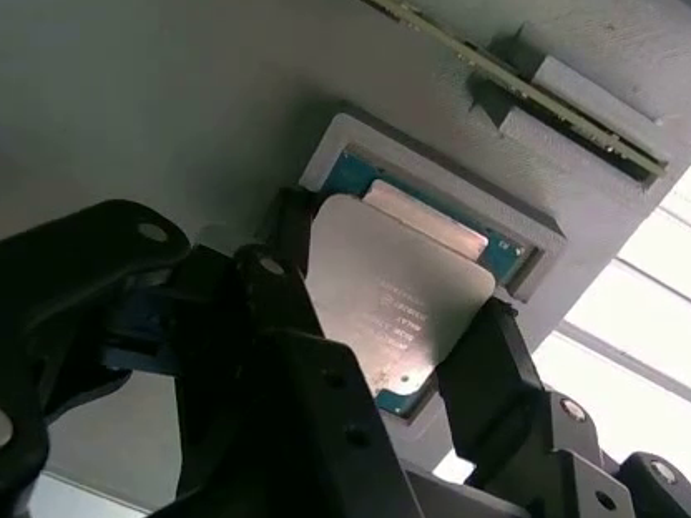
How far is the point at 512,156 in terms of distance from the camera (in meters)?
0.145

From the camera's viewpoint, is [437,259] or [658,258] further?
[658,258]

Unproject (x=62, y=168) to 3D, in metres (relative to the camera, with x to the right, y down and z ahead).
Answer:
(-0.064, -0.020, 0.150)

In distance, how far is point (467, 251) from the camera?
142 millimetres

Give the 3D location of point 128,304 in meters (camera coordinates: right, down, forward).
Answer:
(-0.034, 0.007, 0.102)

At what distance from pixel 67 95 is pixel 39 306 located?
7.7cm

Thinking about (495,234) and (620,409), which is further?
(620,409)

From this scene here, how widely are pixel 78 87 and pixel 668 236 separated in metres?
0.141

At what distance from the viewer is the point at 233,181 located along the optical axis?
0.150 meters

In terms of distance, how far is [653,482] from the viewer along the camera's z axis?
0.342 feet

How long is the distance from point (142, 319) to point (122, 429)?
0.091 metres

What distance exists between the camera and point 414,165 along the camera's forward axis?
136 mm

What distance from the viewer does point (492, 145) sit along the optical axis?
145 mm

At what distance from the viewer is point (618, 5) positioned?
0.132 m

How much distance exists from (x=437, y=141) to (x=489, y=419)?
0.197 feet

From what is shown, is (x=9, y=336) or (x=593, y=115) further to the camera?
(x=593, y=115)

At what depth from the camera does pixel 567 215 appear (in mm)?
151
